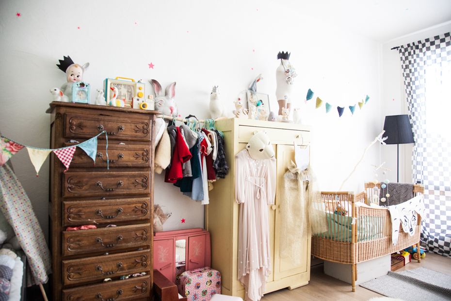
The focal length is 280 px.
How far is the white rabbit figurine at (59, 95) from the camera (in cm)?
167.6
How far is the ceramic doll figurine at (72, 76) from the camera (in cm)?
186.4
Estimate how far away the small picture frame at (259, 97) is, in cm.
296.7
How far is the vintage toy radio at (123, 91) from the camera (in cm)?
195.5
